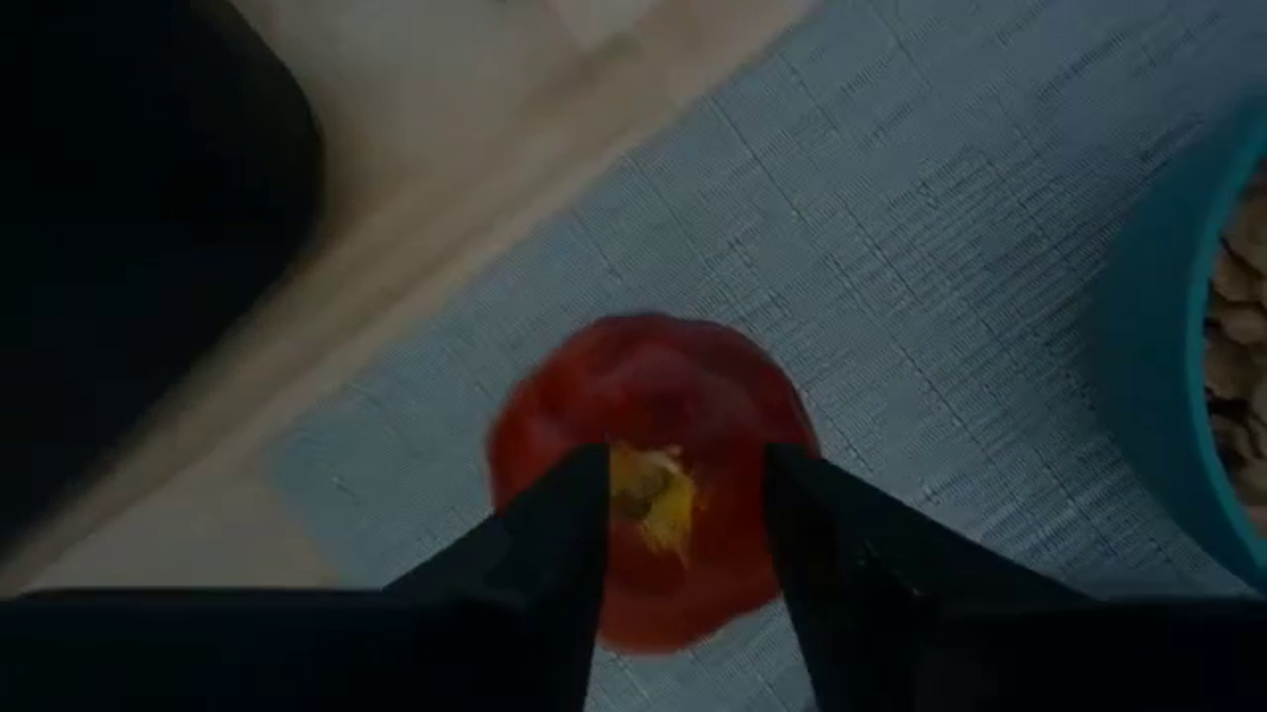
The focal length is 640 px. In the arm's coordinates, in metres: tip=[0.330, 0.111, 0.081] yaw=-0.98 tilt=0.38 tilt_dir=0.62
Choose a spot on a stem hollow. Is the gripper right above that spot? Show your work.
Stem hollow: at (658, 501)
Where the gripper would land: (694, 467)
Gap right in the picture ≈ -0.007 m
Gap up in the picture ≈ -0.006 m
Picture right, in the arm's axes = (cos(yaw), sin(yaw)) = (cos(-0.98), sin(-0.98)) = (0.557, -0.830)
Picture up, in the arm's axes = (-sin(yaw), cos(yaw)) = (0.830, 0.557)
Move = gap right · picture right + gap up · picture up = -0.007 · (0.557, -0.830) + (-0.006) · (0.830, 0.557) = (-0.009, 0.002) m
New position = tip + move = (0.330, 0.111) + (-0.009, 0.002) = (0.321, 0.113) m
Length of the move = √((-0.009)² + 0.002²) = 0.009 m
Lined up (within 0.02 m)? 0.009 < 0.02, so yes
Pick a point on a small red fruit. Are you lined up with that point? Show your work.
Small red fruit: at (654, 386)
Where the gripper would land: (694, 467)
Gap right in the picture ≈ -0.007 m
Gap up in the picture ≈ 0.014 m
Picture right, in the arm's axes = (cos(yaw), sin(yaw)) = (cos(-0.98), sin(-0.98)) = (0.557, -0.830)
Picture up, in the arm's axes = (-sin(yaw), cos(yaw)) = (0.830, 0.557)
Move = gap right · picture right + gap up · picture up = -0.007 · (0.557, -0.830) + 0.014 · (0.830, 0.557) = (0.008, 0.014) m
New position = tip + move = (0.330, 0.111) + (0.008, 0.014) = (0.338, 0.125) m
Length of the move = √(0.008² + 0.014²) = 0.016 m
Lined up (within 0.02 m)? 0.016 < 0.02, so yes
